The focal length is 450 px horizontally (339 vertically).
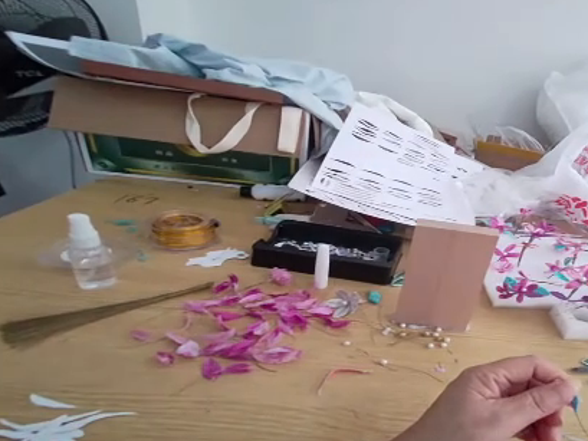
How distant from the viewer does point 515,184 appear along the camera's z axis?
64.3cm

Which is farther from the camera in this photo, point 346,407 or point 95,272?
point 95,272

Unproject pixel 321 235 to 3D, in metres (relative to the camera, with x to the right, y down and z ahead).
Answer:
(0.037, 0.025, 0.619)

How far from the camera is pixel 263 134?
2.319 ft

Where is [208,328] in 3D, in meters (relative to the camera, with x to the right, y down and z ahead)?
(-0.071, 0.129, 0.455)

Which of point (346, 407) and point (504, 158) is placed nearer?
point (346, 407)

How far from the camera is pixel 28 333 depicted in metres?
0.474

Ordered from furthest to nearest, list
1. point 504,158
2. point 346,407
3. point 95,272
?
point 504,158, point 95,272, point 346,407

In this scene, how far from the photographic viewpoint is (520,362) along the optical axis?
23.6 centimetres

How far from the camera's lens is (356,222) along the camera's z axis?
2.201 feet

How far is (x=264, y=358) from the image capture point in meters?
0.414

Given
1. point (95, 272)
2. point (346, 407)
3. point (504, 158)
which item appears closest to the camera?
point (346, 407)

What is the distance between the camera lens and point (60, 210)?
2.375 ft

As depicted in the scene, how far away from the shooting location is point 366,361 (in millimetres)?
400

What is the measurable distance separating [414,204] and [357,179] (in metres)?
0.097

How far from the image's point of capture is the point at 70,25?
1.014 meters

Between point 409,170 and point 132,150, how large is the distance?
41.4 cm

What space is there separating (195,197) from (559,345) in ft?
1.917

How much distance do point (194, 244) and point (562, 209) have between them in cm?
56.4

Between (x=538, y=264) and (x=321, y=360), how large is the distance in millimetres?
320

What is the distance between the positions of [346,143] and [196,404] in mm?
516

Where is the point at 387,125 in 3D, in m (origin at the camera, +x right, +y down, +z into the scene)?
(0.160, -0.223, 0.801)
